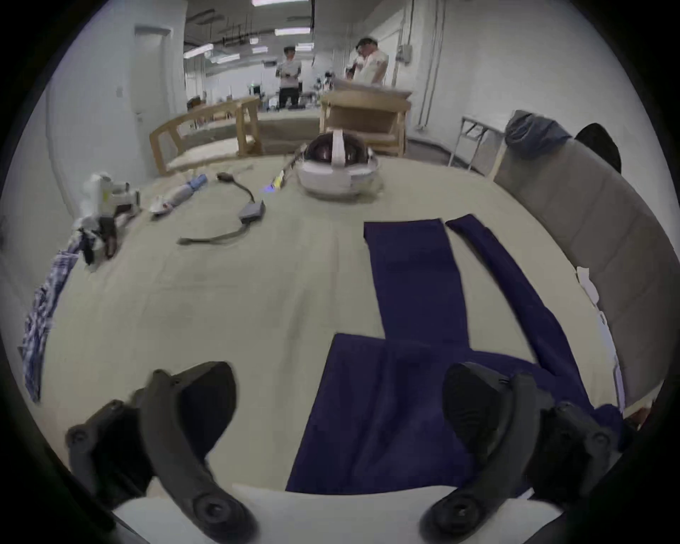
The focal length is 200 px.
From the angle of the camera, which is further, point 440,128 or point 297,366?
point 440,128

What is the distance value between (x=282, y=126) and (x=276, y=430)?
1742 millimetres

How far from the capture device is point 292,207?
0.37 meters

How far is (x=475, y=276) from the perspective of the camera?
288 mm

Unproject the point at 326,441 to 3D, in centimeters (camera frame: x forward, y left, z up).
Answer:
(13.9, 1.3, -15.1)

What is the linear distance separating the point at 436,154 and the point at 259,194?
329.3 centimetres

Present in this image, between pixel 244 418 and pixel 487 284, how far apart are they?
1.255ft

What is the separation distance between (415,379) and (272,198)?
16.14 inches

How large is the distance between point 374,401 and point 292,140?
1.73 metres

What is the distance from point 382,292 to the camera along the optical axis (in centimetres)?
25.2

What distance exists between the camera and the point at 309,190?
0.38 metres

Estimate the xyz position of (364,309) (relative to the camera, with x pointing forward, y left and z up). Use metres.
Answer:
(0.237, -0.028, -0.044)

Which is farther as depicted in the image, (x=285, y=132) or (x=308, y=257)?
(x=285, y=132)

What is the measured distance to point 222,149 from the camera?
790 mm

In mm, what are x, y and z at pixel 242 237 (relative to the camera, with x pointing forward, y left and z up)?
(308, 164, 60)

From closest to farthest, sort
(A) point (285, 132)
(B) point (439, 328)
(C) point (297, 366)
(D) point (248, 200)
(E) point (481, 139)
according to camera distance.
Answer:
1. (C) point (297, 366)
2. (B) point (439, 328)
3. (D) point (248, 200)
4. (A) point (285, 132)
5. (E) point (481, 139)

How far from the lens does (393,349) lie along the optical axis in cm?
20.3

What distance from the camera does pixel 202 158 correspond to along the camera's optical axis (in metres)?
0.72

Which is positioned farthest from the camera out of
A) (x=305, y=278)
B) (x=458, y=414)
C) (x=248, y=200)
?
(x=248, y=200)

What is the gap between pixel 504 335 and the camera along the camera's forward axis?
0.22 meters

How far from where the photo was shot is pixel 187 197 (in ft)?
1.32

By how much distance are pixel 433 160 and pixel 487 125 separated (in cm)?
112.6
